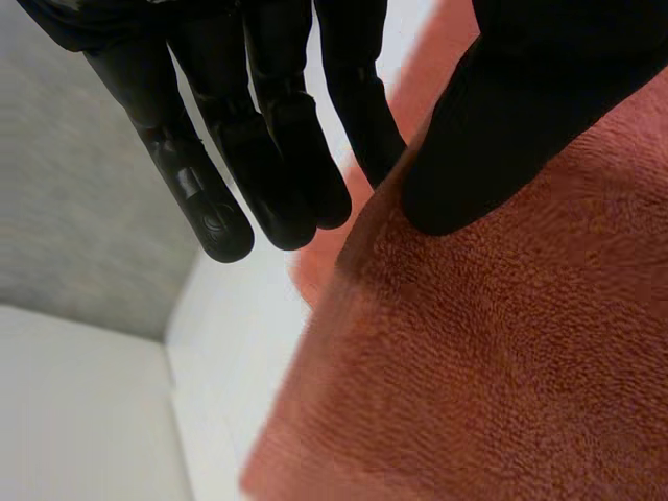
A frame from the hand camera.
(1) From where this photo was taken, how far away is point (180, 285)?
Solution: 65.4 cm
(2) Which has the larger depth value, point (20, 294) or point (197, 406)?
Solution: point (20, 294)
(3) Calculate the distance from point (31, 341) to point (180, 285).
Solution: 20.8 cm
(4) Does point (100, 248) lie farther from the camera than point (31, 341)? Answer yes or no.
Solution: yes
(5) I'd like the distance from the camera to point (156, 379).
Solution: 53.0 cm
